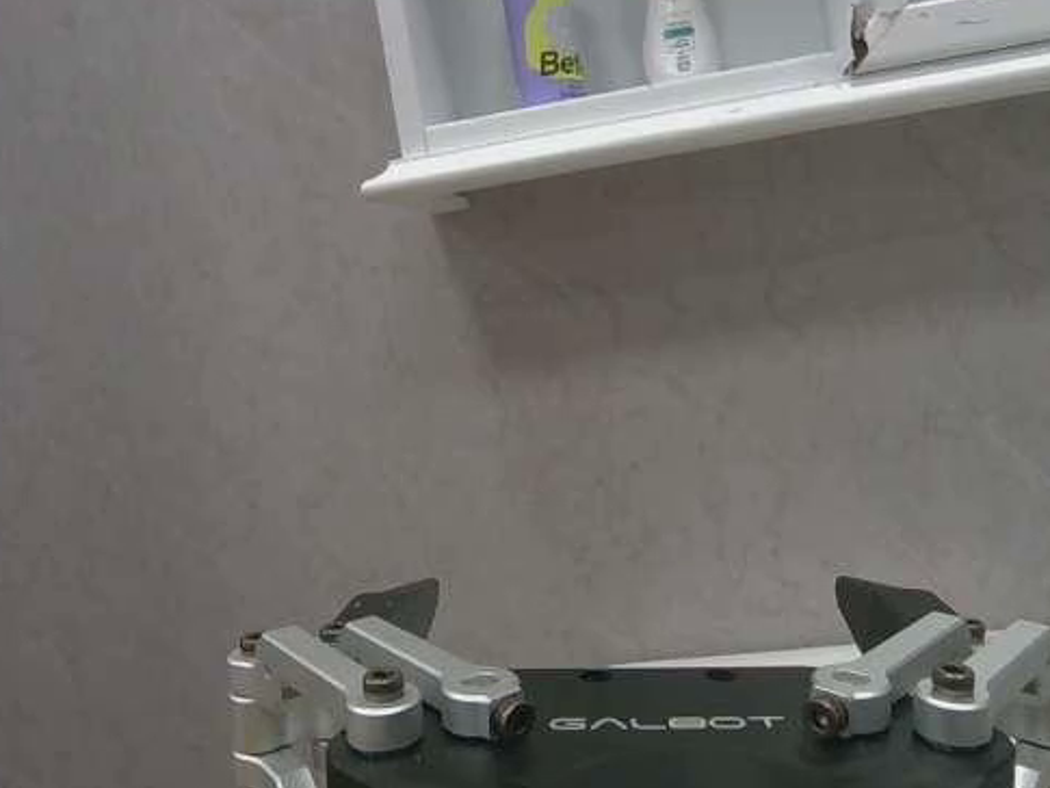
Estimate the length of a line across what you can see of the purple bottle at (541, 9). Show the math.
True span ≈ 4.0 cm
Edges: (508, 15), (570, 4)
Span in the image = √((570 - 508)² + (15 - 4)²) = 63 px
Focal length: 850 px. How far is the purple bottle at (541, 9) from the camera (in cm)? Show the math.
Distance from the camera = focal length · true span / span in the image = 850 · 4.0 / 63 = 54.0 cm
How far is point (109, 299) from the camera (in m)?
0.685
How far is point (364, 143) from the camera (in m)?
0.639
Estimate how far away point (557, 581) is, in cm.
66.3
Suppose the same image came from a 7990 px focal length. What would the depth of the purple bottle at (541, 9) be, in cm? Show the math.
Distance from the camera = focal length · true span / span in the image = 7990 · 4.0 / 63 = 507.3 cm
